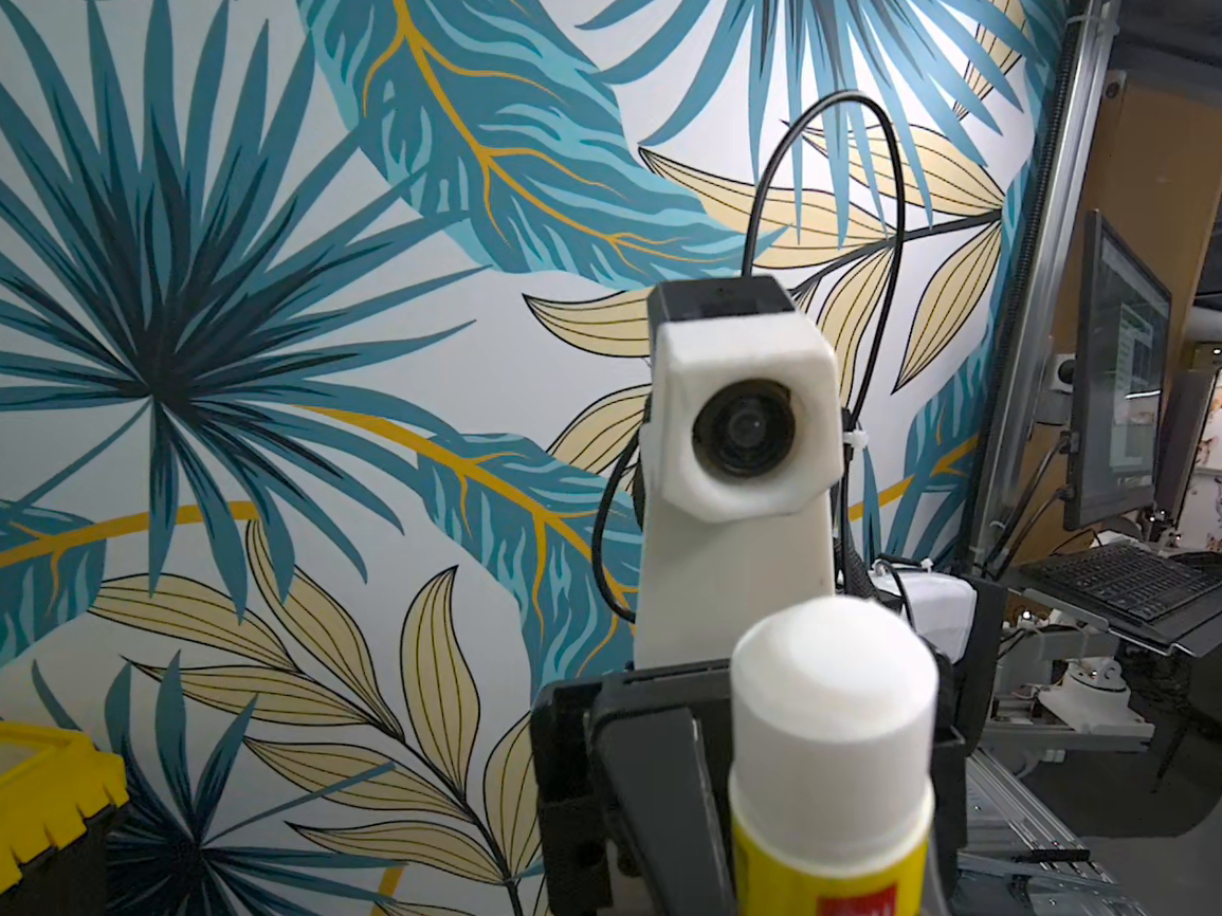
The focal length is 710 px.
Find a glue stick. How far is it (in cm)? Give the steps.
Pixel: (833, 670)
Endpoints: (738, 888), (921, 891)
Size in the image = √((921 - 738)² + (891 - 888)²) = 183 px
Physical size ≈ 2.2 cm
Depth = focal length · physical size / size in the image = 710 · 2.2 / 183 = 8.5 cm
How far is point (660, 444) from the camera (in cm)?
12.6
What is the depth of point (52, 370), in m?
0.571
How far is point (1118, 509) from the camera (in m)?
0.670
